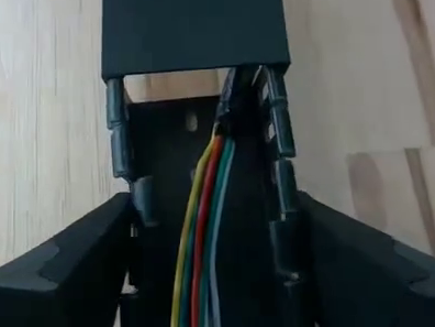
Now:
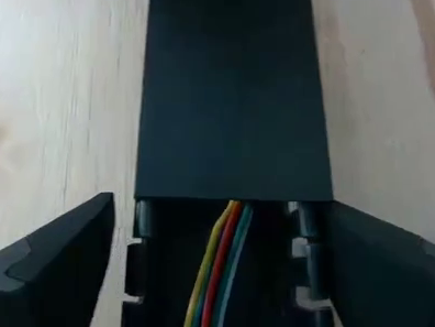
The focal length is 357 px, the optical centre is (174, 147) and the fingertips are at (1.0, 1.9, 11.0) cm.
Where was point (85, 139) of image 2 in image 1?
[52, 87]
